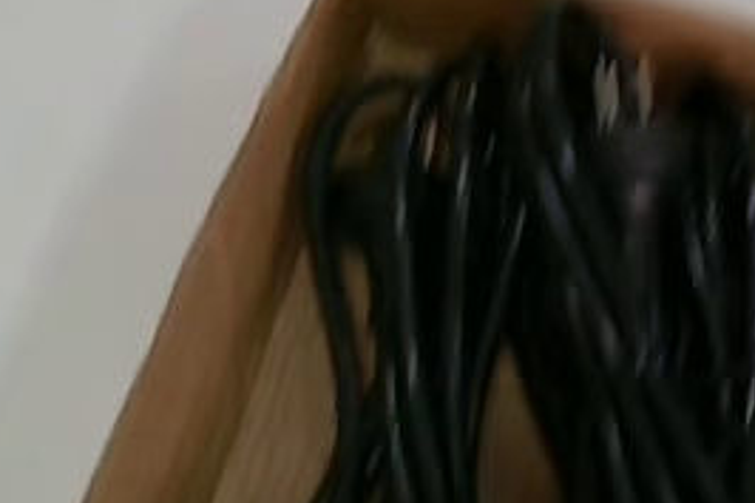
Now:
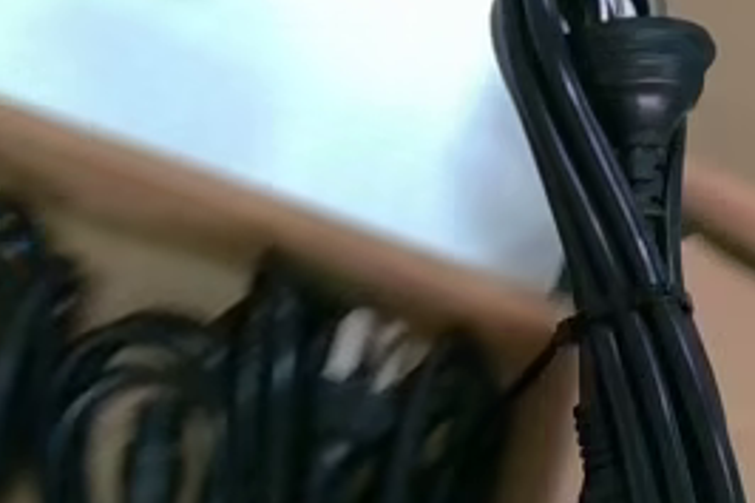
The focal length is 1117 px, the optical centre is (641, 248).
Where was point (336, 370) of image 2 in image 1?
out of view
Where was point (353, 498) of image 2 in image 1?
out of view
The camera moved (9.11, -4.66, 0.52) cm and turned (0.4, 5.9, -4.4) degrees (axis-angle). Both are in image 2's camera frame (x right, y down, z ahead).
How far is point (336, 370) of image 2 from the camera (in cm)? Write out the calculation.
Same point in image 1: out of view, so can't triangulate
Estimated depth ≈ 29.7 cm
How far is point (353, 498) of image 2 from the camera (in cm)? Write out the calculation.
Same point in image 1: out of view, so can't triangulate
Estimated depth ≈ 29.8 cm
